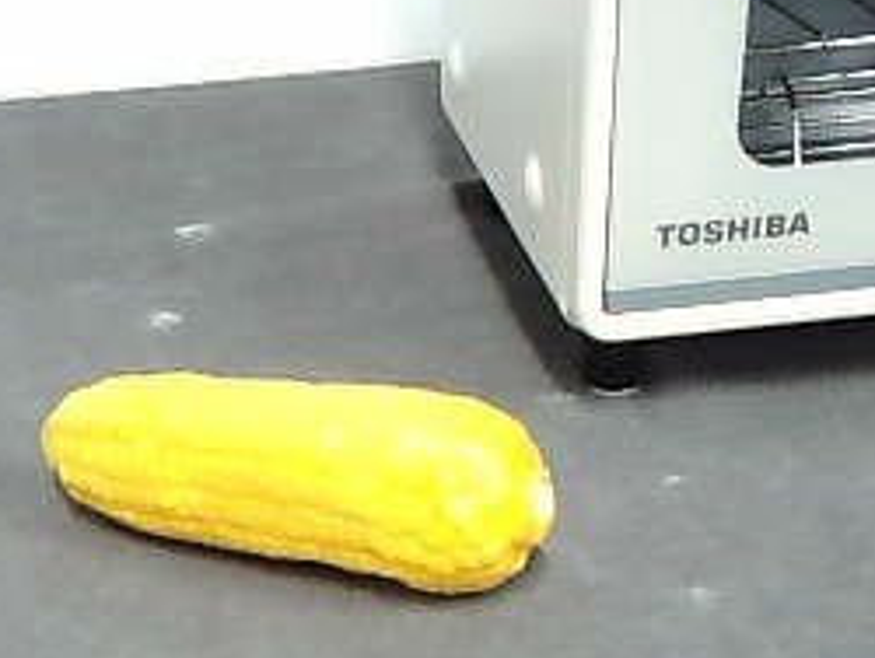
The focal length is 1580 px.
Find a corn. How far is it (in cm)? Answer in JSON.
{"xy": [299, 477], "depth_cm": 36.4}
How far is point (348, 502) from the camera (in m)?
0.360
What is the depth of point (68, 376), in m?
0.482
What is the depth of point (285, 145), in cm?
65.0
